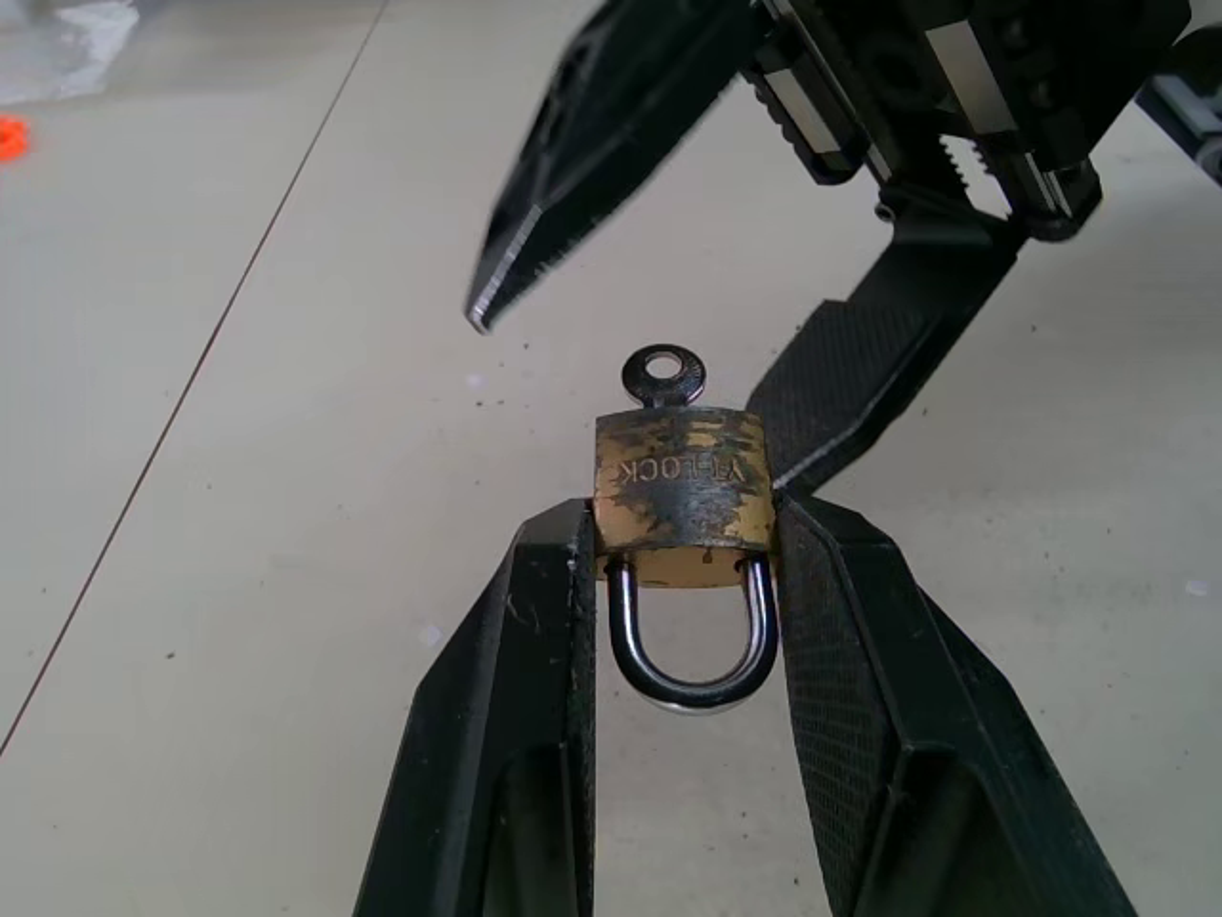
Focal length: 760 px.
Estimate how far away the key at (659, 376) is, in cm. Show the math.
Real size ≈ 1.2 cm
Edges: (621, 376), (705, 376)
Apparent size = 705 - 621 = 84 px
Distance = focal length × real size / apparent size = 760 × 1.2 / 84 = 10.9 cm
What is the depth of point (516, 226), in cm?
8.9
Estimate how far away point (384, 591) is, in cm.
19.3
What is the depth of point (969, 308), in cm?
12.5
